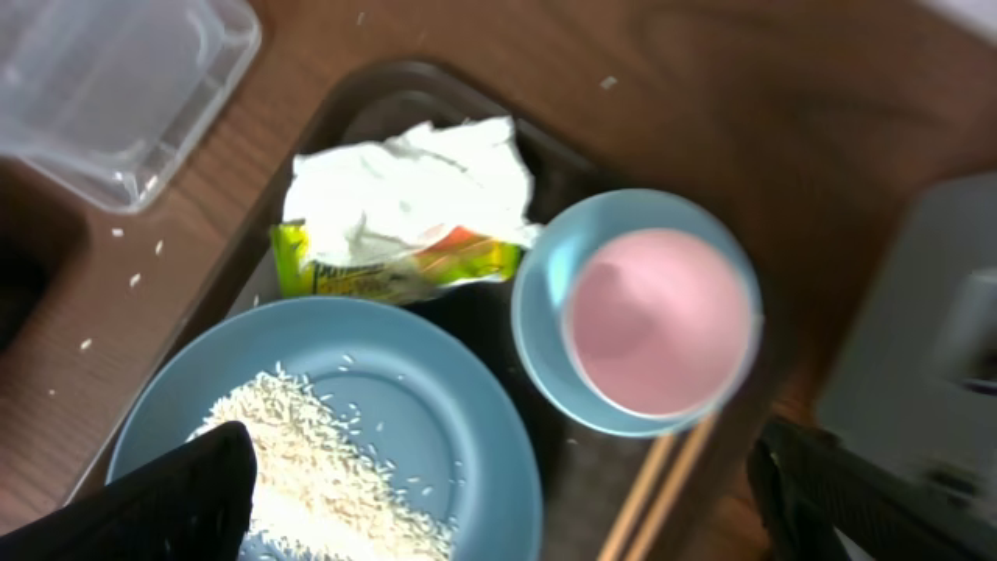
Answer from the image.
### The pink cup at (x=659, y=317), left or right of the fingertips, and how much? Measure in cm.
7.0 cm right.

### Find the depth of the pink cup at (x=659, y=317). Measure in cm.
21.6 cm.

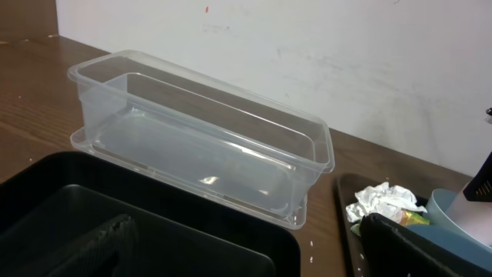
### The black tray at (x=202, y=239), left or right of the fingertips, and how much? Measure in cm.
4.8 cm left.

### Find the depth of the black tray at (x=202, y=239). Measure in cm.
26.9 cm.

